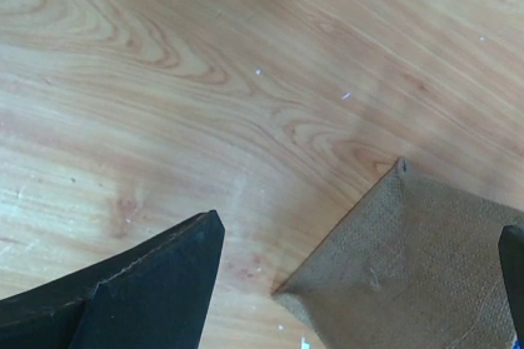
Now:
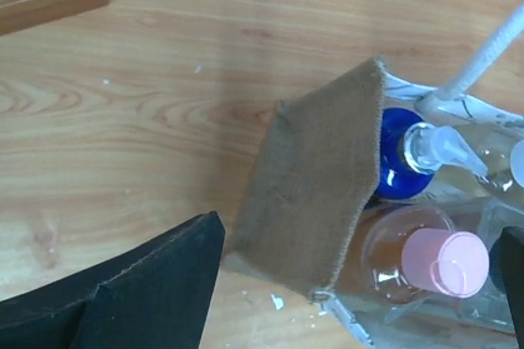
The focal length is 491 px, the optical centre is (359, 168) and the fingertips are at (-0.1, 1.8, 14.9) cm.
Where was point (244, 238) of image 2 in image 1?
[309, 282]
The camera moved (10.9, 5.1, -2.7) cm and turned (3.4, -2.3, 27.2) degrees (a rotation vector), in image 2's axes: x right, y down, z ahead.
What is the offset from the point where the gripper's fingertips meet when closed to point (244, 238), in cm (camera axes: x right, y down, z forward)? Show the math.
Same point in image 1: (309, 282)
Lens distortion: small
Corrected for the turn = (309, 282) rotated by (-3.4, 2.3, -27.2) degrees = (393, 318)
Shift in x = 393 - 244 = 149 px
Pixels from centre = 393 - 359 = 34 px
Depth = (focal length × move right - pixels from centre × move ahead) / shift = (491 × 10.9 - 34 × (-2.7)) / 149 = (5351.9 - (-91.8)) / 149 = 5443.7 / 149 = 36.5 cm
Right of the camera = (x - centre x) × depth / focal length = (244 - 359) × 36.5 / 491 = -8.5 cm
Down from the camera = (y - centre y) × depth / focal length = (238 - 168) × 36.5 / 491 = 5.2 cm
From the fingertips = (right, down, depth) - fingertips = (-8.5, 5.2, 36.5) - (-0.1, 1.8, 14.9) = (-8.4, 3.4, 21.6) cm
Would the fingertips close on that exact spot? no
